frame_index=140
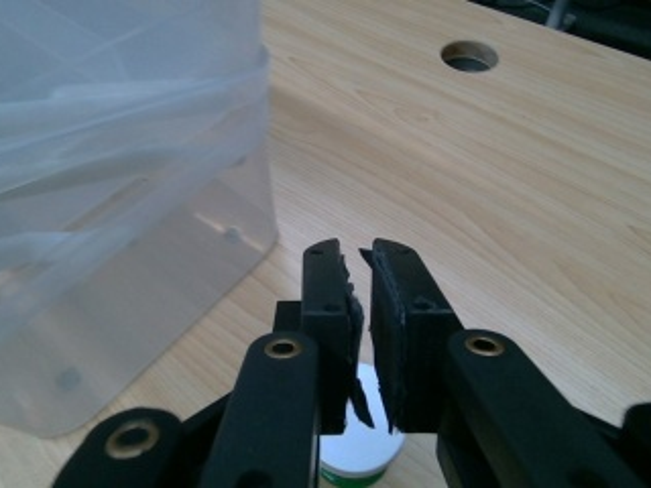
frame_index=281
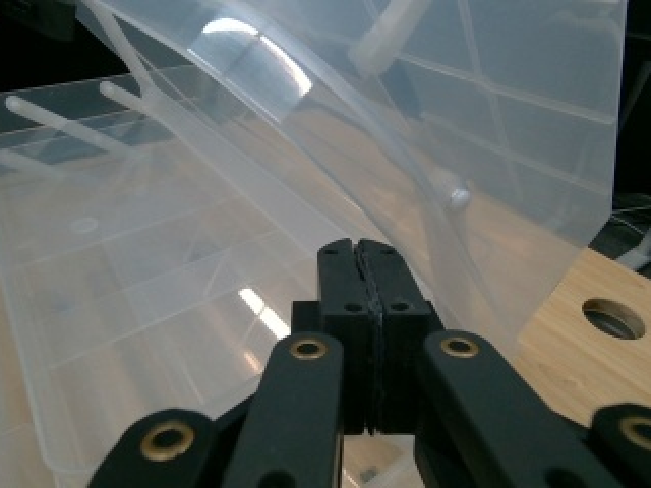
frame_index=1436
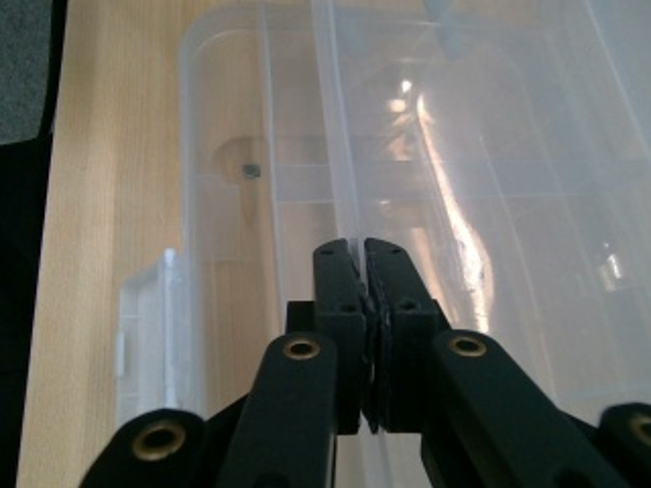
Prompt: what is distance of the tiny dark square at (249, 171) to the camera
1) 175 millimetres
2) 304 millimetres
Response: 2) 304 millimetres

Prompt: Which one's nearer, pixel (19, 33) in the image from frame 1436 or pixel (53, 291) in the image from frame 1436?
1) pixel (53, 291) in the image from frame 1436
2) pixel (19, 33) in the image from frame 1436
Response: 1) pixel (53, 291) in the image from frame 1436

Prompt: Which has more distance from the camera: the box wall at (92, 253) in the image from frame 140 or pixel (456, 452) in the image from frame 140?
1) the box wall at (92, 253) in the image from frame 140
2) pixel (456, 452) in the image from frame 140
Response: 1) the box wall at (92, 253) in the image from frame 140

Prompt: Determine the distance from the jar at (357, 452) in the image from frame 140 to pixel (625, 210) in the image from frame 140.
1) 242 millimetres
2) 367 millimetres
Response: 1) 242 millimetres

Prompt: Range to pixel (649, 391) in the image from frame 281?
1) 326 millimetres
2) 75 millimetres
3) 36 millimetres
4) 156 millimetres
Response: 1) 326 millimetres

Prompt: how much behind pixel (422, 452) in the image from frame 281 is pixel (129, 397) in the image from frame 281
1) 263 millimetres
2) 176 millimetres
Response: 2) 176 millimetres

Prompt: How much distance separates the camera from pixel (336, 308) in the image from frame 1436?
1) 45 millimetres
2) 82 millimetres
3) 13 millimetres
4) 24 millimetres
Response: 2) 82 millimetres

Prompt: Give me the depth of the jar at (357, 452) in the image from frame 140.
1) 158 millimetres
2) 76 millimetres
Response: 1) 158 millimetres

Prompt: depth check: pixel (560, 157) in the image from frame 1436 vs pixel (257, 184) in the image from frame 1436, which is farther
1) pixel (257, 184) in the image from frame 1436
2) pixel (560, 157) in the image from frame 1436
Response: 1) pixel (257, 184) in the image from frame 1436

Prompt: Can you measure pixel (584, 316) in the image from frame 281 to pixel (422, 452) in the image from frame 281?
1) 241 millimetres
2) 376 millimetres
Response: 2) 376 millimetres

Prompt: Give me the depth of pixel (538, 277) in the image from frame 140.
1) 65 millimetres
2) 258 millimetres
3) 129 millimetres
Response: 2) 258 millimetres

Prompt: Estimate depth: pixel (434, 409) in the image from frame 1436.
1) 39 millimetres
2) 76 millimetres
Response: 2) 76 millimetres

